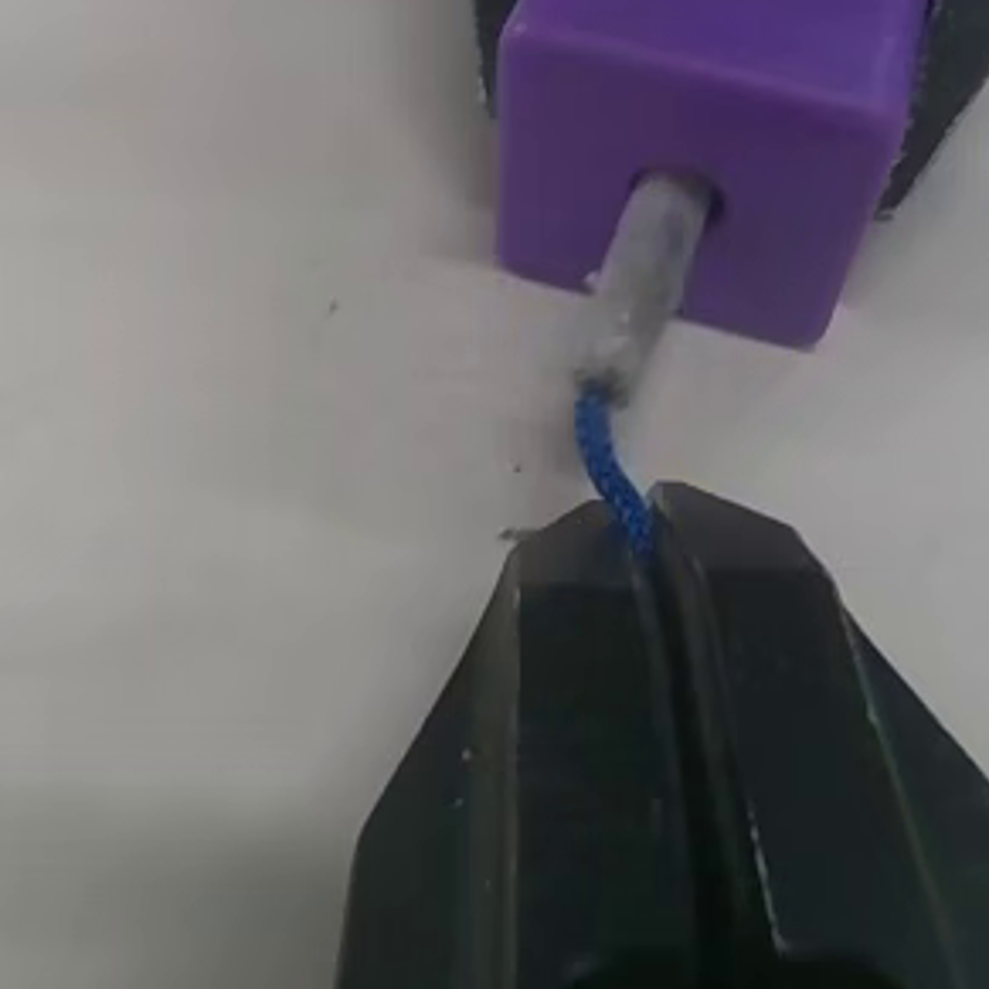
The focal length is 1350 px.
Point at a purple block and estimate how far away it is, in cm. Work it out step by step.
Location: (718, 11)
Endpoints: (510, 18), (906, 117)
Size in the image = sqrt((906 - 510)^2 + (117 - 18)^2) = 408 px
True size: about 2.8 cm
Distance from the camera = focal length * true size / size in the image = 1350 * 2.8 / 408 = 9.3 cm
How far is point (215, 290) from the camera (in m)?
0.110
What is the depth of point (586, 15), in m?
0.092
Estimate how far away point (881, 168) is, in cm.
9.3
